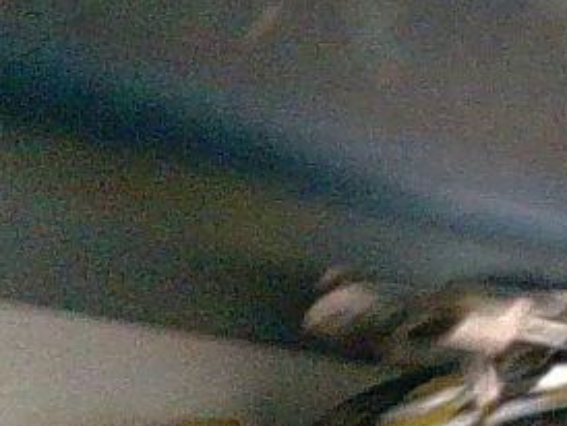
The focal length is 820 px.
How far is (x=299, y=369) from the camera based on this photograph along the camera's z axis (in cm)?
10.8

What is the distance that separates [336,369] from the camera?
0.11m

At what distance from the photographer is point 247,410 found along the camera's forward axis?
0.348 feet

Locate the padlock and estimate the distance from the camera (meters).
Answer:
(483, 391), 0.070 meters

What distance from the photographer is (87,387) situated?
0.10 m

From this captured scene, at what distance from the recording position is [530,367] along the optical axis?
64 mm

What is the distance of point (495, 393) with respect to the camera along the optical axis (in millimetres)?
70
